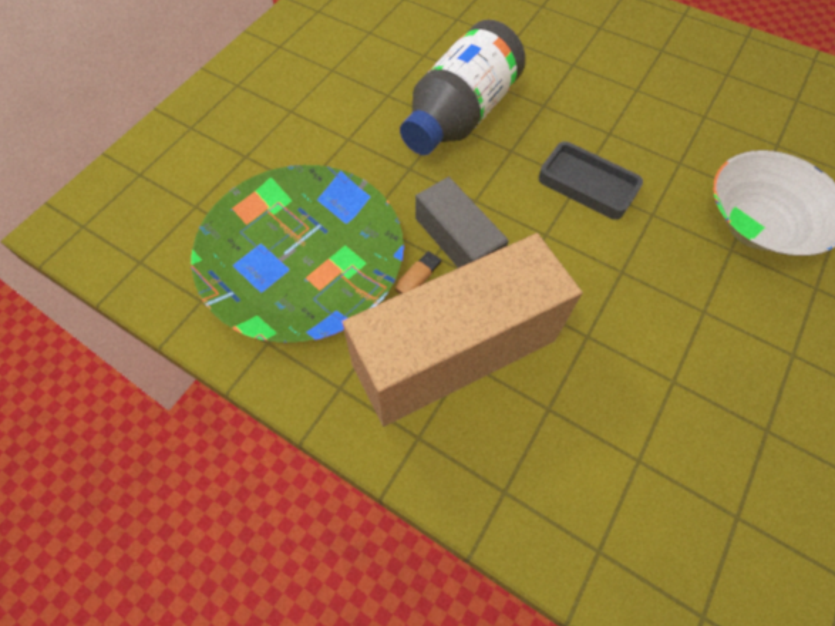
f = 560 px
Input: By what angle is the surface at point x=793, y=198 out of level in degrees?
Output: about 51°
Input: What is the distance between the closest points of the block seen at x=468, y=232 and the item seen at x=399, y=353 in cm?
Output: about 2 cm
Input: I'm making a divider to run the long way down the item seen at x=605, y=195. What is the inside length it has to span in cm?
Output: about 6 cm
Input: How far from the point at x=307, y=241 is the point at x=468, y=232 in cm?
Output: about 12 cm
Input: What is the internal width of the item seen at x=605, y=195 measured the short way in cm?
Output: about 3 cm
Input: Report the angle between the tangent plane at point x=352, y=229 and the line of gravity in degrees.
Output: about 90°
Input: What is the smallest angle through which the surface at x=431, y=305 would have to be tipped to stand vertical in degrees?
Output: about 90°
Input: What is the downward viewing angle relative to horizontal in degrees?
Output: about 63°
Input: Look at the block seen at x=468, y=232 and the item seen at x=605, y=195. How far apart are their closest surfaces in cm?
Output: about 7 cm
